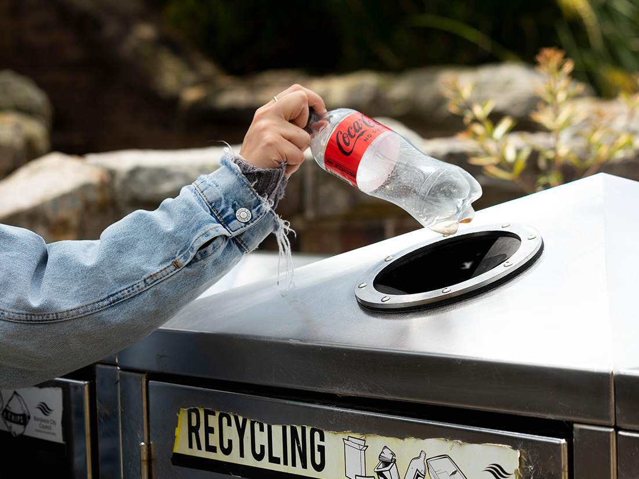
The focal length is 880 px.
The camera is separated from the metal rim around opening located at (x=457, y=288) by 33.1 in.
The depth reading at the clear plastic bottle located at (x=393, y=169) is 39.2 in.
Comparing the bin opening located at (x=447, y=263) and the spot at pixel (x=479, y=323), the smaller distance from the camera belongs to the spot at pixel (x=479, y=323).
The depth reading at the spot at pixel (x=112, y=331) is 32.7 in.
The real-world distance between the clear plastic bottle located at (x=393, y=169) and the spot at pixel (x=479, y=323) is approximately 10.2 in.
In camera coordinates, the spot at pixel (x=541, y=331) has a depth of 30.1 in.
